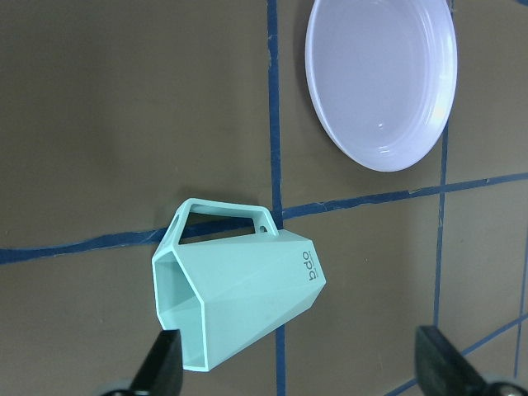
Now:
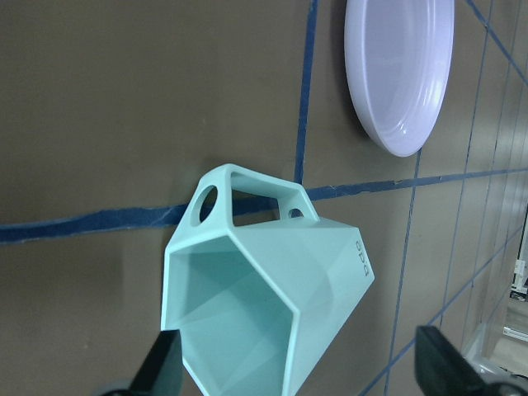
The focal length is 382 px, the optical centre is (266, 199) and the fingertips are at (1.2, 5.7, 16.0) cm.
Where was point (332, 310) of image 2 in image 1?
[254, 304]
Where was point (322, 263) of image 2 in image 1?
[249, 270]
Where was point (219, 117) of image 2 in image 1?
[190, 163]
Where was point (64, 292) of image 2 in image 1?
[83, 287]
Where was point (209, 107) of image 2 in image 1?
[179, 158]
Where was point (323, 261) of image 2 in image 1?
[252, 269]
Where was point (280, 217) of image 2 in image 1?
[255, 232]
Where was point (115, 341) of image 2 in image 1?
[122, 319]
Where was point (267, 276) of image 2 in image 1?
[190, 279]
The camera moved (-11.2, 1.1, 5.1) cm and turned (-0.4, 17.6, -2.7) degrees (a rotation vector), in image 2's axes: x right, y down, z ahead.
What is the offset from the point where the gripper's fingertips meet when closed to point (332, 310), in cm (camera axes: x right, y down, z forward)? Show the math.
In image 1: (254, 304)
Lens distortion: small
Corrected for the turn = (254, 304) rotated by (0.4, -17.6, 2.7) degrees = (126, 304)
Parallax in x = 126 − 332 = -206 px
Pixels from centre = 126 − 266 = -140 px
Depth = (focal length × move right − pixels from centre × move ahead) ÷ parallax = (382 × (-11.2) − (-140) × 5.1) ÷ (-206) = (-4278.4 − (-714)) ÷ (-206) = -3564.4 ÷ (-206) = 17.3 cm
Right of the camera = (x − centre x) × depth ÷ focal length = (332 − 266) × 17.3 ÷ 382 = 3.0 cm
Down from the camera = (y − centre y) × depth ÷ focal length = (310 − 199) × 17.3 ÷ 382 = 5.0 cm
Offset = (right, down, depth) − fingertips = (3.0, 5.0, 17.3) − (1.2, 5.7, 16.0) = (1.8, -0.7, 1.3) cm
Is that point where the fingertips would close? maybe
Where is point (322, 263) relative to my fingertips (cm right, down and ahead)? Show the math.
In image 1: (249, 270)
Lens distortion: small
Corrected for the turn = (249, 270) rotated by (0.4, -17.6, 2.7) degrees = (122, 268)
Parallax in x = 122 − 322 = -200 px
Pixels from centre = 122 − 266 = -144 px
Depth = (focal length × move right − pixels from centre × move ahead) ÷ parallax = (382 × (-11.2) − (-144) × 5.1) ÷ (-200) = (-4278.4 − (-734.4)) ÷ (-200) = -3544 ÷ (-200) = 17.7 cm
Right of the camera = (x − centre x) × depth ÷ focal length = (322 − 266) × 17.7 ÷ 382 = 2.6 cm
Down from the camera = (y − centre y) × depth ÷ focal length = (263 − 199) × 17.7 ÷ 382 = 3.0 cm
Offset = (right, down, depth) − fingertips = (2.6, 3.0, 17.7) − (1.2, 5.7, 16.0) = (1.4, -2.7, 1.7) cm
Is that point where the fingertips would close? no
